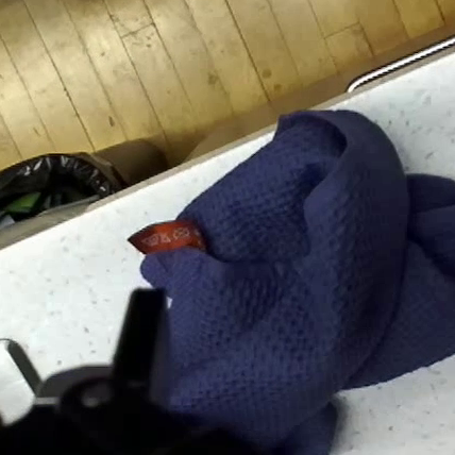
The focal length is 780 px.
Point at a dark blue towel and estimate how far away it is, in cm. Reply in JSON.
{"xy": [326, 300], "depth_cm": 30.9}
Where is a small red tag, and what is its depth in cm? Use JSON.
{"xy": [170, 236], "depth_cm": 33.9}
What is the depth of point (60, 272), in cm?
38.1
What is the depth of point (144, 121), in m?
1.225
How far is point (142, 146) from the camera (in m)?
1.163
